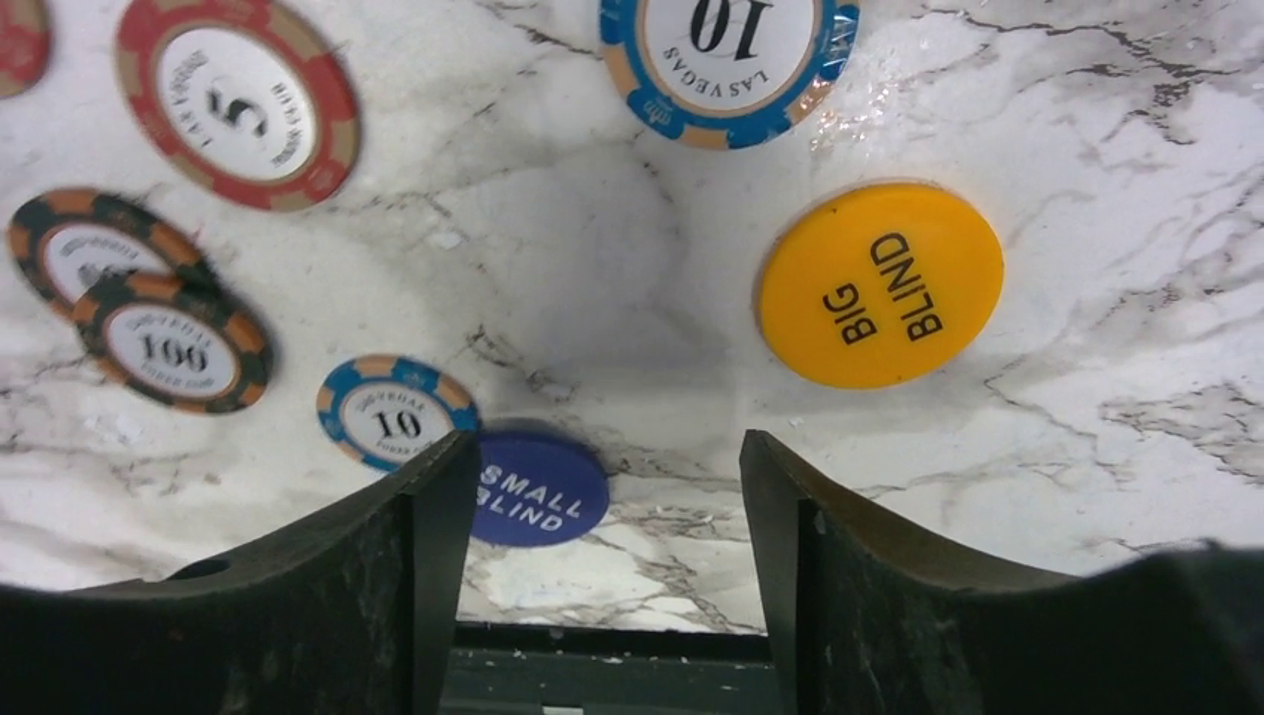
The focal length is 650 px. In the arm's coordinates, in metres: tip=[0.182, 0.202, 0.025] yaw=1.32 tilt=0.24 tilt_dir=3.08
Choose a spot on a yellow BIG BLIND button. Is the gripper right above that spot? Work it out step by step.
Yellow BIG BLIND button: at (884, 271)
Spot straight below the gripper: (616, 407)
Error right in the picture ≈ 0.055 m
Error up in the picture ≈ 0.040 m
Picture right, in the arm's axes = (cos(yaw), sin(yaw)) = (cos(1.32), sin(1.32)) = (0.248, 0.969)
Picture up, in the arm's axes = (-sin(yaw), cos(yaw)) = (-0.969, 0.248)
Move = error right × picture right + error up × picture up = 0.055 × (0.248, 0.969) + 0.040 × (-0.969, 0.248) = (-0.025, 0.063) m
Goal = tip + move = (0.182, 0.202) + (-0.025, 0.063) = (0.157, 0.265) m
Length of the move = √((-0.025)² + 0.063²) = 0.068 m
Lined up (within 0.02 m)? 0.068 ≥ 0.02, so no
